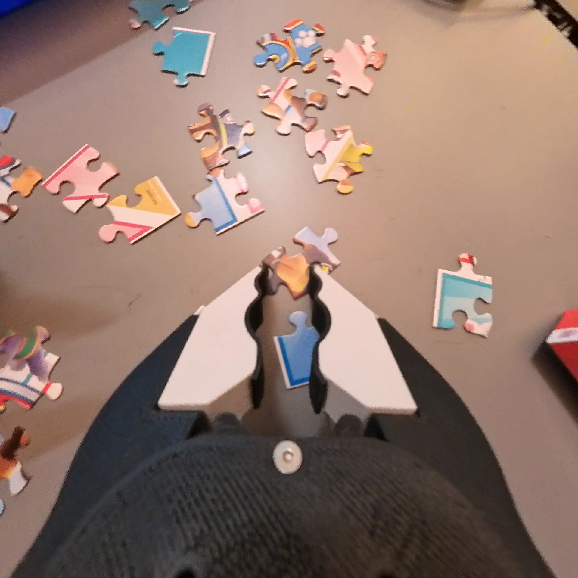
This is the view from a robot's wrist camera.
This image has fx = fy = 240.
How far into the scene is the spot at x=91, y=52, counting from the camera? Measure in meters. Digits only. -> 0.184
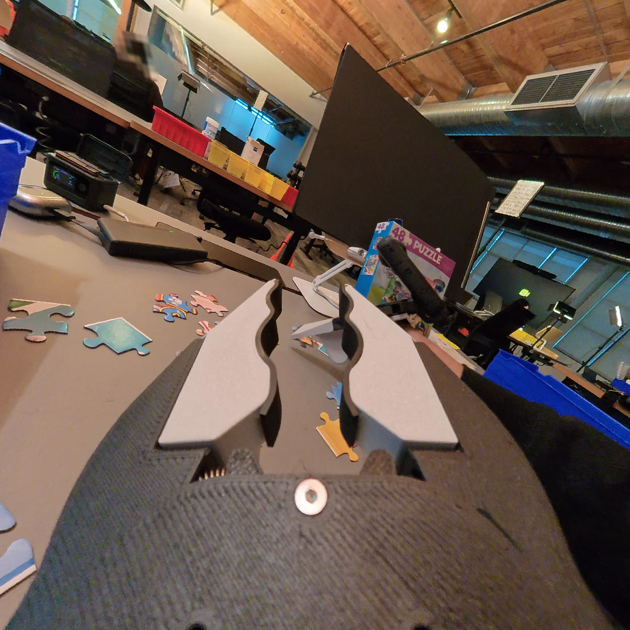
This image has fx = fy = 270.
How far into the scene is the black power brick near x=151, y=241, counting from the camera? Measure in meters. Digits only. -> 0.362
